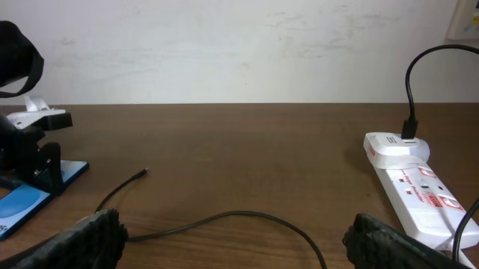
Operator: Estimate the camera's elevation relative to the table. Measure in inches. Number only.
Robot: 10
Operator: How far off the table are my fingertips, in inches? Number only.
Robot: 7
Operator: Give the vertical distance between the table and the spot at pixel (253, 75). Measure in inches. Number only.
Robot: 3
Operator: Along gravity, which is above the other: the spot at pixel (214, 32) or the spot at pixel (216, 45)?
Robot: spot at pixel (214, 32)
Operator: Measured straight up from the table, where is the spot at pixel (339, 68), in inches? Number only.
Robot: 3
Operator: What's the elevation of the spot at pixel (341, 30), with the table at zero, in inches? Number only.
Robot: 7
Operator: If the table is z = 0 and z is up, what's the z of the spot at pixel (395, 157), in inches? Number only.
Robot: 2
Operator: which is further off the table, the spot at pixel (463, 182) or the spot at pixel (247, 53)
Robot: spot at pixel (247, 53)
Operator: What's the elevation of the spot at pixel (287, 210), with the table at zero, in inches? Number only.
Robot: 0
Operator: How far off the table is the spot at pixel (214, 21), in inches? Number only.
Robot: 8
